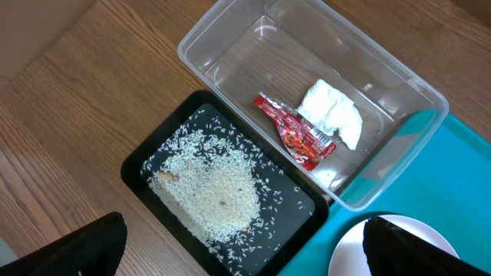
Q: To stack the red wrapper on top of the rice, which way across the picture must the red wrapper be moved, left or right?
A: left
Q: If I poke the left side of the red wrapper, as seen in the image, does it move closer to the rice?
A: no
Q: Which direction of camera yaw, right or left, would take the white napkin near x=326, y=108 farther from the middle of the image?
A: left
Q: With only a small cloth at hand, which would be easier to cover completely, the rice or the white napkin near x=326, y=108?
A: the white napkin
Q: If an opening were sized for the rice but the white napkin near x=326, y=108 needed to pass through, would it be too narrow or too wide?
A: too wide
